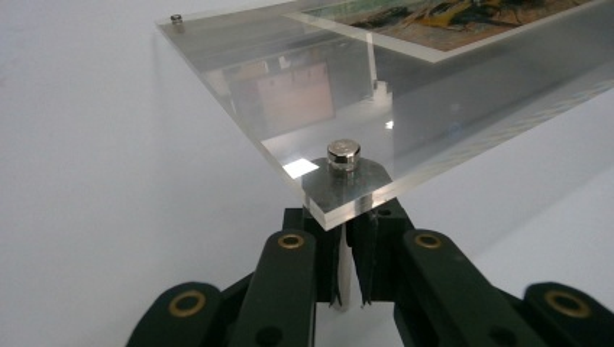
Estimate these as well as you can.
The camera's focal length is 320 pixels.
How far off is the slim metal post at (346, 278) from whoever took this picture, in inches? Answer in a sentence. The distance from the camera to the slim metal post at (346, 278) is 3.7 in.
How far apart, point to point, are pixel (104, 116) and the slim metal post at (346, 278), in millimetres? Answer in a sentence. The slim metal post at (346, 278) lies at a distance from pixel (104, 116) of about 168 mm.
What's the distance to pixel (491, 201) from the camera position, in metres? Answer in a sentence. The estimated depth of pixel (491, 201) from the camera is 0.152 m.
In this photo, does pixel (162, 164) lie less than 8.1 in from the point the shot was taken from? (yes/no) Yes.
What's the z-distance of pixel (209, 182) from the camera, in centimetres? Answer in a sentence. Pixel (209, 182) sits 15.3 cm from the camera.
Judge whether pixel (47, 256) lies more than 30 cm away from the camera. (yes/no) No.
